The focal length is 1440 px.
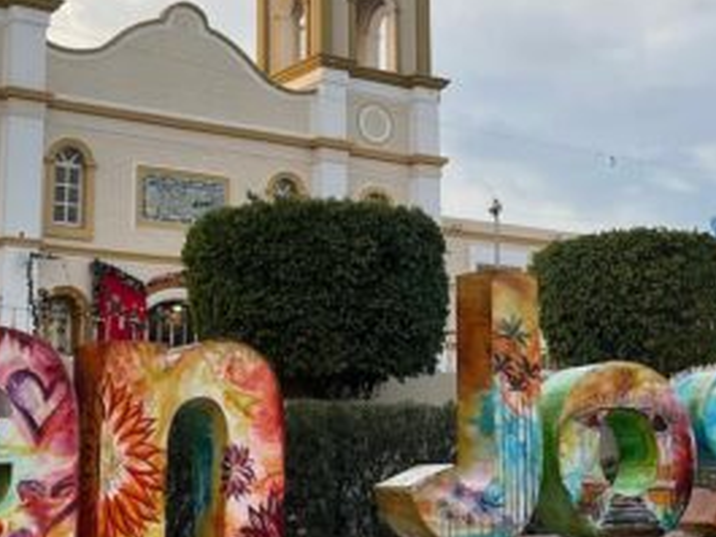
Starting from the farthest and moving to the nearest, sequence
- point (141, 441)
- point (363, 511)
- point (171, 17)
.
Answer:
point (171, 17)
point (363, 511)
point (141, 441)

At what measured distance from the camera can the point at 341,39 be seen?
32.1 m

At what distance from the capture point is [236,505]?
5697 mm

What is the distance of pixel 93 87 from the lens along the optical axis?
28962 millimetres

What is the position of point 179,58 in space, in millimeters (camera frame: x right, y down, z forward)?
(-3675, -4379, 30218)

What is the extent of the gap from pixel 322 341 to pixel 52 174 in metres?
13.9

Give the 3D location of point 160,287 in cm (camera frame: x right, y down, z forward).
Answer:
(-373, 35, 2800)

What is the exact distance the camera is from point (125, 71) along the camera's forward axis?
29.4 metres

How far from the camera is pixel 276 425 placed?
19.4 ft

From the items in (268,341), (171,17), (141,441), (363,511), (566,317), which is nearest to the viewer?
(141,441)

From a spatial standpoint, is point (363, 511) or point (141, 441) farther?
point (363, 511)

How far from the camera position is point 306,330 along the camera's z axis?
15.6m

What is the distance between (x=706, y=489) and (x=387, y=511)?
1.85m

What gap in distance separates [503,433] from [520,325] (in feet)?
1.62

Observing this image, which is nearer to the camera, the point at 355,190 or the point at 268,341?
the point at 268,341

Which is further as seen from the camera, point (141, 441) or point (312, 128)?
point (312, 128)

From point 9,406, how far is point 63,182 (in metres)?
23.6

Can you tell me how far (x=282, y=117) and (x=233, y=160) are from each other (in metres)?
1.59

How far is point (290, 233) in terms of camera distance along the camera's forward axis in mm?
15884

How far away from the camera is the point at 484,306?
6364 millimetres

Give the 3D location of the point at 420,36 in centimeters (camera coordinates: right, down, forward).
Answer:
(145, -541, 3345)

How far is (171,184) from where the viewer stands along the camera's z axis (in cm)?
2953

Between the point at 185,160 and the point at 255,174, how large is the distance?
1.61m
